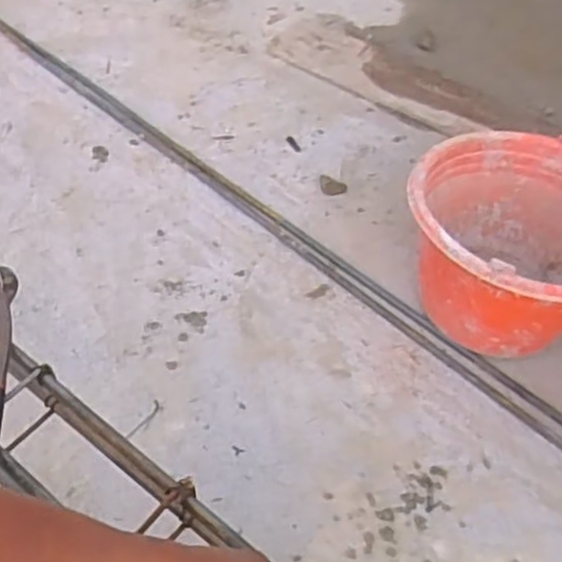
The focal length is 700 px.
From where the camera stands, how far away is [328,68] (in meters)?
1.182

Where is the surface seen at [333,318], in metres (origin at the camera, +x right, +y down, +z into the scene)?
(0.063, 0.045, 0.846)

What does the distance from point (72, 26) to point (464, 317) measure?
983 mm

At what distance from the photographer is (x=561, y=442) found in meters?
0.753

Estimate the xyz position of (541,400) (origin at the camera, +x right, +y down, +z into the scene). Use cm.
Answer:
(28.4, 13.1, 78.4)

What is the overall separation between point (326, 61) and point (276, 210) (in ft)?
1.215

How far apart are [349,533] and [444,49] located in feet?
2.987

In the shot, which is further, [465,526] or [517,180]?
[517,180]

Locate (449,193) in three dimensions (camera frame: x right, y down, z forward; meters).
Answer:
(0.196, -0.102, 0.834)

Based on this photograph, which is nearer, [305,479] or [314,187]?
[305,479]

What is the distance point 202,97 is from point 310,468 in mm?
651

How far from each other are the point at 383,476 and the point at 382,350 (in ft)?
0.508

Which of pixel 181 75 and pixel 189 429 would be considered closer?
pixel 189 429

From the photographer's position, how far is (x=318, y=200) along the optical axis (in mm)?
974

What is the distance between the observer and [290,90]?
1149 millimetres

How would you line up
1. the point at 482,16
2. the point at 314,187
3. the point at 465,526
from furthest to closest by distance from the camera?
1. the point at 482,16
2. the point at 314,187
3. the point at 465,526

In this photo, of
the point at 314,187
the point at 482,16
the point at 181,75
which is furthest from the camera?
the point at 482,16

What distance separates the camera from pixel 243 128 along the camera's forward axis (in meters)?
1.075

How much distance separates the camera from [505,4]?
1.405 meters

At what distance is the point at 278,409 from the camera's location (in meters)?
0.768

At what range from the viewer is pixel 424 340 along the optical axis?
82.7 centimetres

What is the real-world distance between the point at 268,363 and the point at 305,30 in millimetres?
706

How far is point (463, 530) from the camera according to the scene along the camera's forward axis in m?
0.694
